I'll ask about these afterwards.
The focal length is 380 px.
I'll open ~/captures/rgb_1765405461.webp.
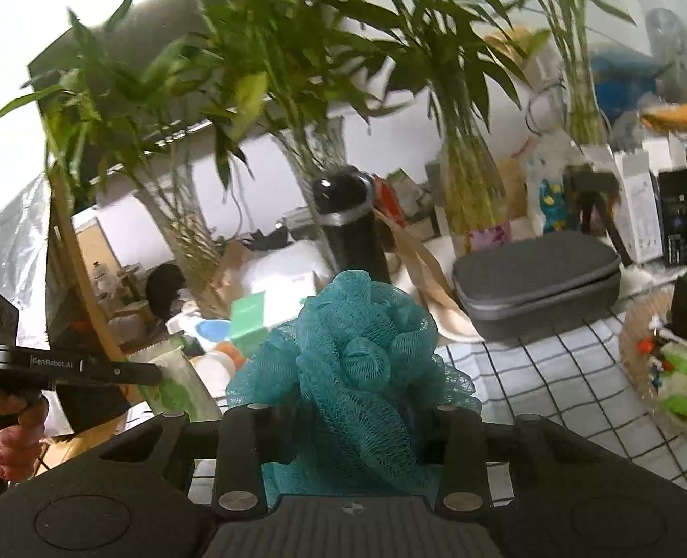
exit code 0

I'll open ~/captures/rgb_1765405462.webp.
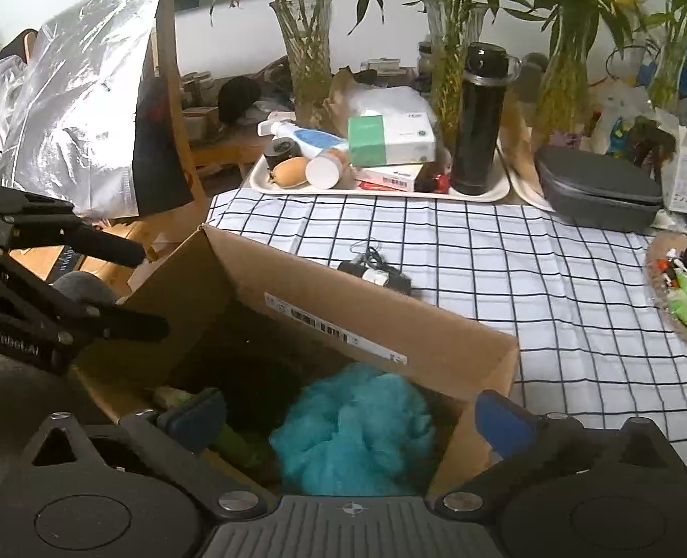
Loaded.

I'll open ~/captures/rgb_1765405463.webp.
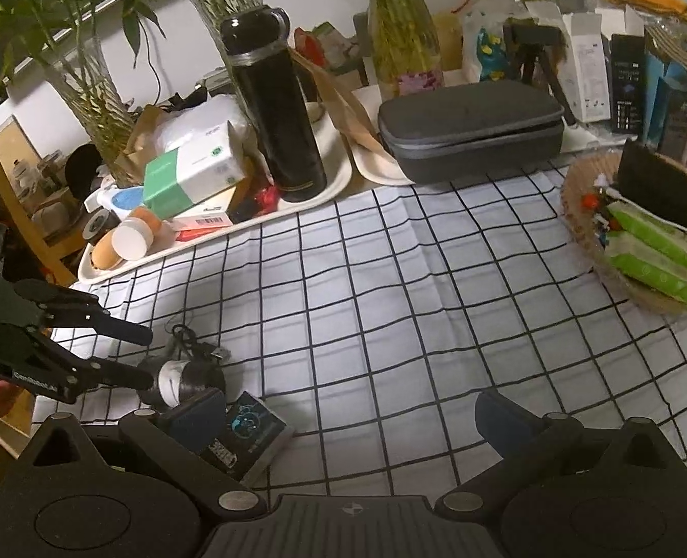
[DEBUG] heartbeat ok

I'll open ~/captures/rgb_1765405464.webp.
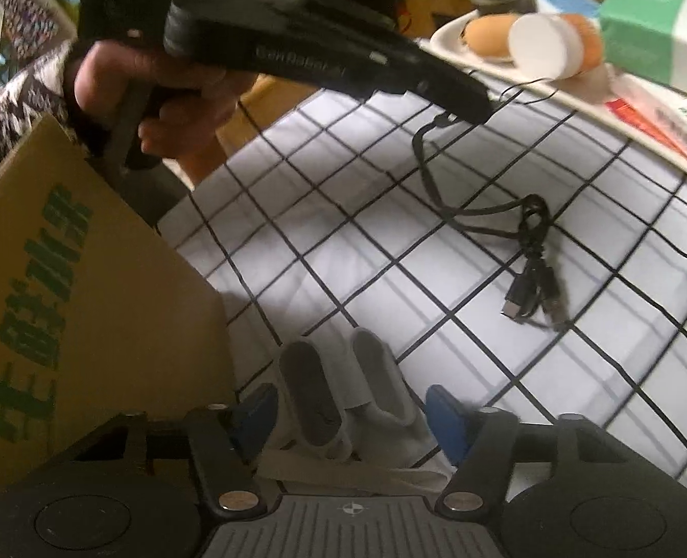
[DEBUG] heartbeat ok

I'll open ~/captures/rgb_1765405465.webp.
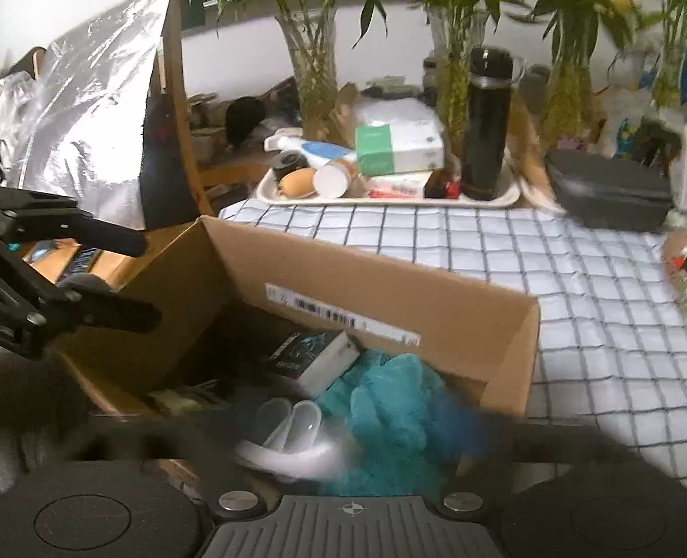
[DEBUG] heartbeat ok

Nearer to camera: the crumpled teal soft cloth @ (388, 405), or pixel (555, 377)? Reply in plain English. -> The crumpled teal soft cloth @ (388, 405) is in front.
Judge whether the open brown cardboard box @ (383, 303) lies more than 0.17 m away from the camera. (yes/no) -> yes
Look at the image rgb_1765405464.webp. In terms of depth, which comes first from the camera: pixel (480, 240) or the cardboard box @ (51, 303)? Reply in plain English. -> I'd say the cardboard box @ (51, 303).
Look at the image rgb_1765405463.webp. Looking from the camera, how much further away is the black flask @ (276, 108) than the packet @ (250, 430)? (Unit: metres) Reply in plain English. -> 0.111 m more distance.
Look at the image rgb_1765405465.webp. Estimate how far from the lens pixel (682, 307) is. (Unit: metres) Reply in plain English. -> Looks like 0.355 m.
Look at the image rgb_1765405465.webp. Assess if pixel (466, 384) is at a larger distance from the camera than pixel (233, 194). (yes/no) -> no
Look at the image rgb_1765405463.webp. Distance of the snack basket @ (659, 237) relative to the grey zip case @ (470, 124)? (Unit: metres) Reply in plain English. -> 0.223 m or so.
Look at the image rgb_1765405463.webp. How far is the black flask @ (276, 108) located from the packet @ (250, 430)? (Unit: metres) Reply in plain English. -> Around 0.315 m, point to point.
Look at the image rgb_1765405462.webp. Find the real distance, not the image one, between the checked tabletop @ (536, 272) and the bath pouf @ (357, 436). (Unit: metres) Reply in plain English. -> It's about 0.349 m.
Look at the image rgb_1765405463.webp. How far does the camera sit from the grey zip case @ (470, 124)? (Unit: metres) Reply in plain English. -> The depth is 0.362 m.
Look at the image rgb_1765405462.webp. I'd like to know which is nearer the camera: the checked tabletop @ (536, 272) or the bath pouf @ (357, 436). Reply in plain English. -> The bath pouf sits closer.
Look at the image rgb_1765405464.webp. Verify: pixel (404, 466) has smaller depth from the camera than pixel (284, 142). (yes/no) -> yes
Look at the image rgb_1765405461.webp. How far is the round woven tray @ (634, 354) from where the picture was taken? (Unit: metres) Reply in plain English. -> I'd say 0.323 m.
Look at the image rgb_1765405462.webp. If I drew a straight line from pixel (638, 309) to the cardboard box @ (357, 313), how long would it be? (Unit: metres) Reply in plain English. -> approx 0.405 m
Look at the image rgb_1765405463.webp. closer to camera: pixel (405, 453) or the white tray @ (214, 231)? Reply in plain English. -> Pixel (405, 453) is closer to the camera.
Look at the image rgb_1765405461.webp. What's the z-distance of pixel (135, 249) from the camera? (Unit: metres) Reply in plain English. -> Looks like 1.211 m.
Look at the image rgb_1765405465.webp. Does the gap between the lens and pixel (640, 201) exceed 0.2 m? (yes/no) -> yes
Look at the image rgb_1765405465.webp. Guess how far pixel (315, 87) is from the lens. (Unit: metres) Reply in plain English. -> I'd say 0.641 m.
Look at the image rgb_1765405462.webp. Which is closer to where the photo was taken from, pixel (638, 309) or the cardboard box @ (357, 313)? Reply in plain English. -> the cardboard box @ (357, 313)
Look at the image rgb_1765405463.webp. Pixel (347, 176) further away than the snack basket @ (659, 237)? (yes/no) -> yes
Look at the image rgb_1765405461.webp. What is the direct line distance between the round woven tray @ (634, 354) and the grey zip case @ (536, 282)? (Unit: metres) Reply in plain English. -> roughly 0.143 m
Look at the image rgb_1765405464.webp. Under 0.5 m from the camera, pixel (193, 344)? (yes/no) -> yes
